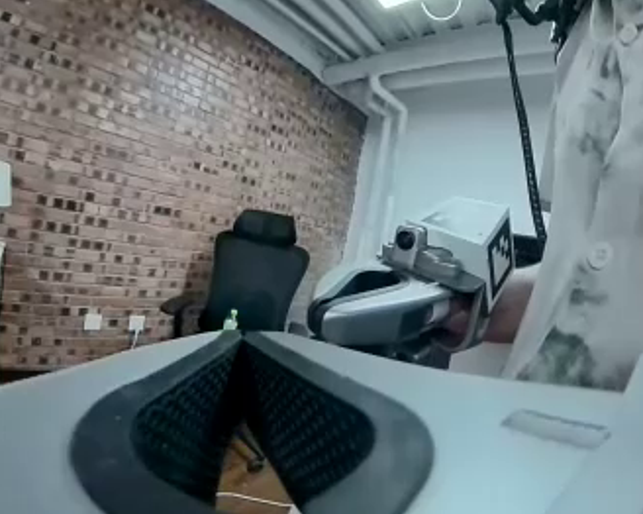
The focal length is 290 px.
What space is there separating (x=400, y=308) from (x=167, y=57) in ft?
5.480

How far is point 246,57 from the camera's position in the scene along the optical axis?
1.570 metres

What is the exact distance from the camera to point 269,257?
1.581 metres

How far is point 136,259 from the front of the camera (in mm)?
1383

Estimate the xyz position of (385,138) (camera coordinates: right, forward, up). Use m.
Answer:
(0.597, 2.533, 1.012)

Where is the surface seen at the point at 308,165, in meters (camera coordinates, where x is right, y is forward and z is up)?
(-0.083, 2.301, 0.718)

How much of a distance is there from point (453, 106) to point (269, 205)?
5.799 ft

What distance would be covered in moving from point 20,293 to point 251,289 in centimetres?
116.1

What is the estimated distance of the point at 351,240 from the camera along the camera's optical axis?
9.747 feet

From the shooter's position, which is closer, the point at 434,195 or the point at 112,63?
the point at 112,63

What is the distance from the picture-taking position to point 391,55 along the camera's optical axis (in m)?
1.892

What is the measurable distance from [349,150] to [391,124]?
44.3 cm

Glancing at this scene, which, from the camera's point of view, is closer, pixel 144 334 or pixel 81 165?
pixel 81 165

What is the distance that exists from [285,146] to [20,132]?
1.672 metres

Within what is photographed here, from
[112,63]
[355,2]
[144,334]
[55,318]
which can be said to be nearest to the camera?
[112,63]

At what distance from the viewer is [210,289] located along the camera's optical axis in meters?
1.522

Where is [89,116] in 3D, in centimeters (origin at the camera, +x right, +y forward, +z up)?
(-104.9, 97.2, 62.1)

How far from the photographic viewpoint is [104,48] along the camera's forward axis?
0.909m

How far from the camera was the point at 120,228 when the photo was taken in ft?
4.154

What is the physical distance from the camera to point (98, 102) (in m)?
0.987

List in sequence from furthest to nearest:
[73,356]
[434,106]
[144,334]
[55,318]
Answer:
1. [434,106]
2. [144,334]
3. [73,356]
4. [55,318]

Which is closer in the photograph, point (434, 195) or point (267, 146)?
point (267, 146)

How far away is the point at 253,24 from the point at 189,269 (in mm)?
1671
